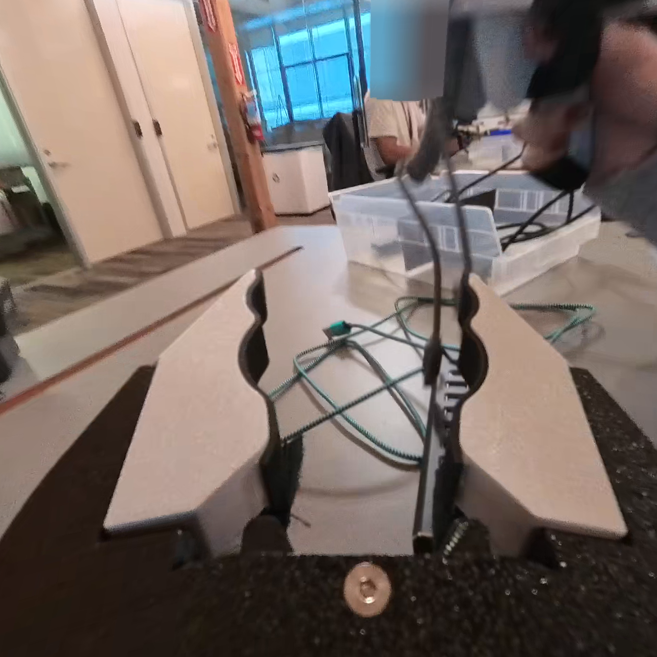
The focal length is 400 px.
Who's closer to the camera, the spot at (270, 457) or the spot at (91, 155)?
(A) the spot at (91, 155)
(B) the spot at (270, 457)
B
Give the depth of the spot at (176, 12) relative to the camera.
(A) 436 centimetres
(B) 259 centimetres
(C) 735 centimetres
A
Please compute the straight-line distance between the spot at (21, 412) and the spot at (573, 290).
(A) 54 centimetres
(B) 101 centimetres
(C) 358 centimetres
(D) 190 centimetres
A
